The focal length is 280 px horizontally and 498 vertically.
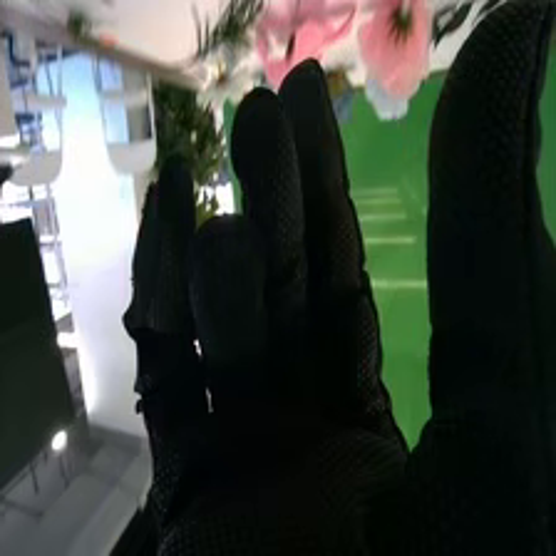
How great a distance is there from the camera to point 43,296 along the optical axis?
2.476 feet

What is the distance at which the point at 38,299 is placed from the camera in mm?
741

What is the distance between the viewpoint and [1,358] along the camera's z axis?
25.79 inches
